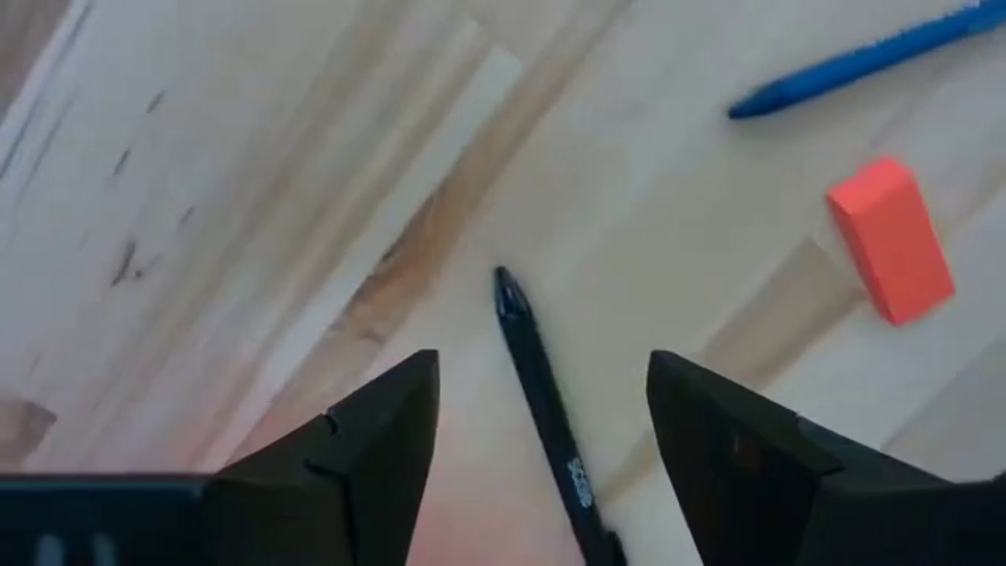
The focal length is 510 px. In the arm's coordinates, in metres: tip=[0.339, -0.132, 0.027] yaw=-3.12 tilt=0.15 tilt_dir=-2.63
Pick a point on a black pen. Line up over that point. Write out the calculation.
Black pen: at (541, 398)
Going straight down, the gripper lands at: (524, 316)
Error right in the picture ≈ 0.005 m
Error up in the picture ≈ -0.027 m
Picture right, in the arm's axes = (cos(yaw), sin(yaw)) = (cos(-3.12), sin(-3.12)) = (-1.000, -0.022)
Picture up, in the arm's axes = (-sin(yaw), cos(yaw)) = (0.022, -1.000)
Move = error right × picture right + error up × picture up = 0.005 × (-1.000, -0.022) + (-0.027) × (0.022, -1.000) = (-0.006, 0.027) m
New position = tip + move = (0.339, -0.132) + (-0.006, 0.027) = (0.333, -0.105) m
Distance to move = √((-0.006)² + 0.027²) = 0.028 m
Already lined up (within 0.02 m)? 0.028 ≥ 0.02, so no
